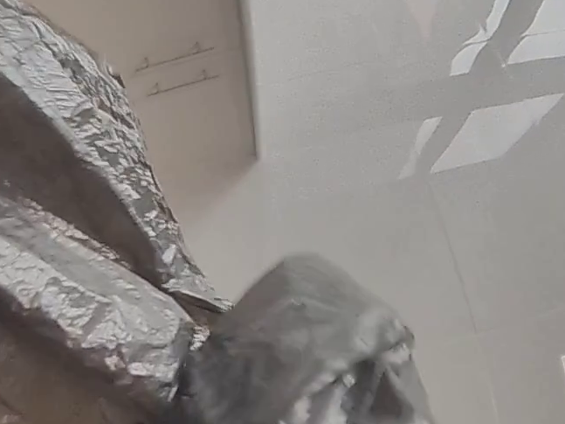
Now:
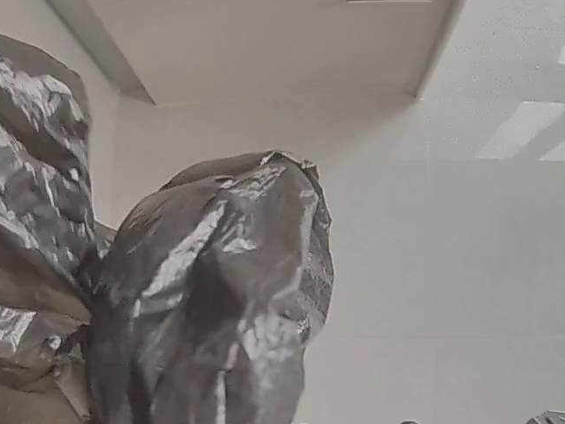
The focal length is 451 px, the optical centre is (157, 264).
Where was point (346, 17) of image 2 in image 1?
[158, 109]
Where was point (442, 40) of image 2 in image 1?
[253, 105]
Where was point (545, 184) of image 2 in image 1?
[397, 204]
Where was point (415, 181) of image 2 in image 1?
[270, 234]
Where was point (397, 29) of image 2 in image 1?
[209, 106]
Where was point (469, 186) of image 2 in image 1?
[322, 226]
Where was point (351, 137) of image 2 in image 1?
[204, 208]
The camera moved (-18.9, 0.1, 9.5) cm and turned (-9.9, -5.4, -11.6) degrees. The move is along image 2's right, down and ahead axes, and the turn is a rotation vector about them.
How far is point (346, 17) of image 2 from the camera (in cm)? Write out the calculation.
Match in image 1: (158, 109)
Lens distortion: too large to triangulate
Depth ≈ 74.7 cm
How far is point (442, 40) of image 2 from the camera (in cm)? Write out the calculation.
Match in image 1: (253, 105)
Lens distortion: too large to triangulate
Depth ≈ 74.2 cm
